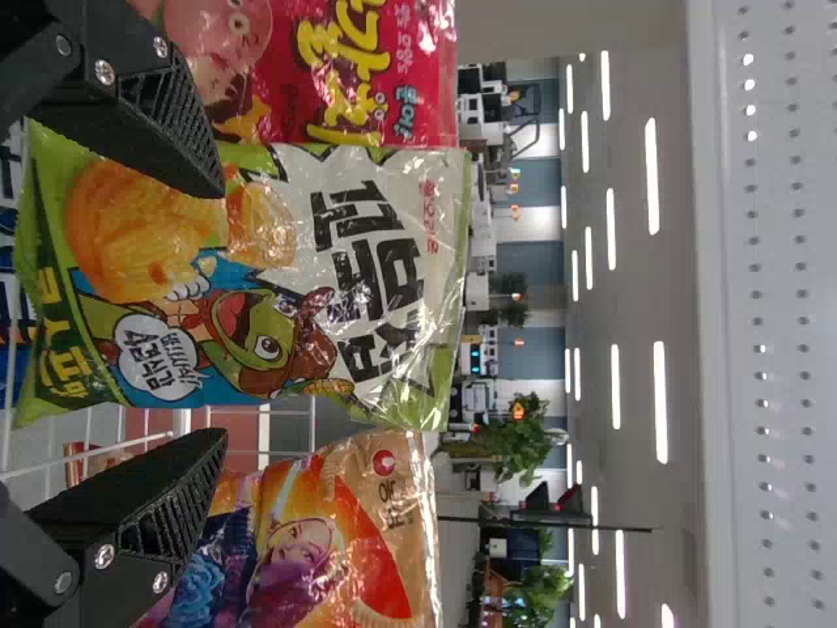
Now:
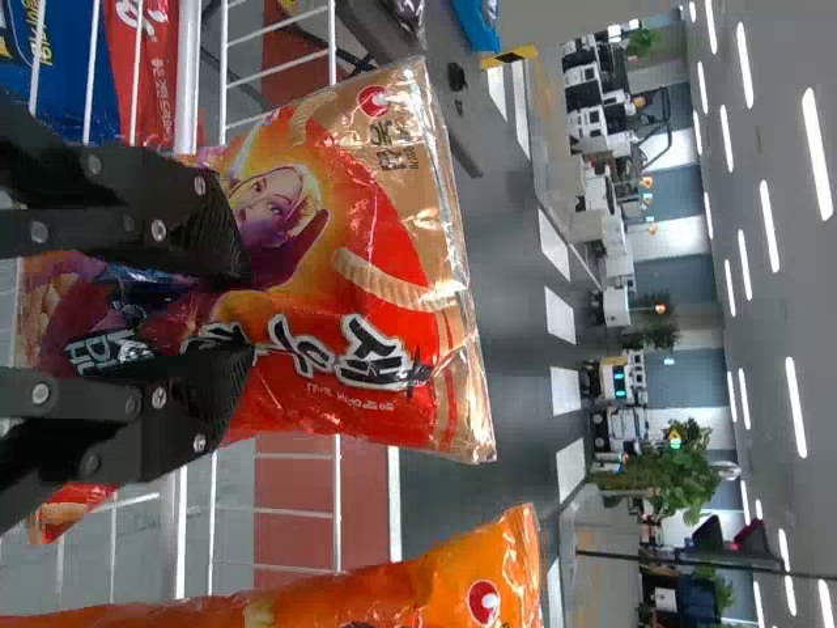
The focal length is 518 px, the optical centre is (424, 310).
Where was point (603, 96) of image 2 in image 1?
[483, 84]
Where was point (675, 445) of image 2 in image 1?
[518, 416]
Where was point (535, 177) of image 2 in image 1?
hidden
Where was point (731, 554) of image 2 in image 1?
[554, 513]
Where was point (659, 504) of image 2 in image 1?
[500, 469]
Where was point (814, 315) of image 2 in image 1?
[636, 312]
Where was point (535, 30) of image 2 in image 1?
hidden
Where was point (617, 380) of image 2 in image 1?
[474, 356]
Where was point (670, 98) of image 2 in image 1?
[541, 93]
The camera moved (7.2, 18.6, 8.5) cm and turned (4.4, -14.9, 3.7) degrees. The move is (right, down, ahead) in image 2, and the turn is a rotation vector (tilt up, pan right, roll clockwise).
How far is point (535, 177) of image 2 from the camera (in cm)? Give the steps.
Same point in image 1: hidden, so can't triangulate
Depth: about 599.7 cm
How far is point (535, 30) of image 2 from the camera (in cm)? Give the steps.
Same point in image 1: hidden, so can't triangulate
Depth: about 205.7 cm
